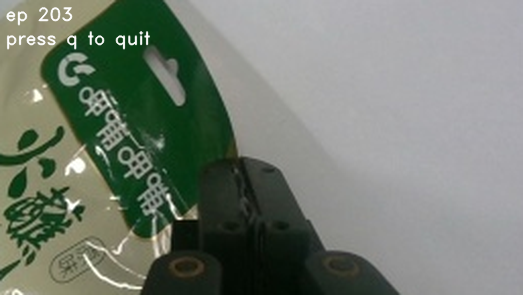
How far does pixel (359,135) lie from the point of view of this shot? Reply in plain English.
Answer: Pixel (359,135) lies at roughly 12.5 cm from the camera.
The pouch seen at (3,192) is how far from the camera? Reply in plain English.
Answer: Measured from the camera, the pouch seen at (3,192) is 12.8 cm away.
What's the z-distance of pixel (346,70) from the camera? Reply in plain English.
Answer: The camera depth at pixel (346,70) is 13.0 cm.
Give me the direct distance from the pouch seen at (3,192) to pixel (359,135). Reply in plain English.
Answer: From the pouch seen at (3,192) to pixel (359,135) it is 10.8 cm.
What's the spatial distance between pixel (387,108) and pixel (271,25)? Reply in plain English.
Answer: The actual distance between pixel (387,108) and pixel (271,25) is close to 4.2 cm.
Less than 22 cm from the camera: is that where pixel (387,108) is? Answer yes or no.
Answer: yes
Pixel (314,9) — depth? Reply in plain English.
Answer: The camera sees pixel (314,9) at a depth of 13.6 cm.
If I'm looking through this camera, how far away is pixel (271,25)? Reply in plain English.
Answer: Pixel (271,25) sits 13.7 cm from the camera.
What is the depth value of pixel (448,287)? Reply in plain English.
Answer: As far as I can tell, pixel (448,287) is 11.2 cm from the camera.
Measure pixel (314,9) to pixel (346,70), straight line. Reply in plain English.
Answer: Taking depth into account, pixel (314,9) and pixel (346,70) are 2.2 cm apart.
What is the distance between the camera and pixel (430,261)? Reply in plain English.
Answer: As far as I can tell, pixel (430,261) is 11.4 cm from the camera.
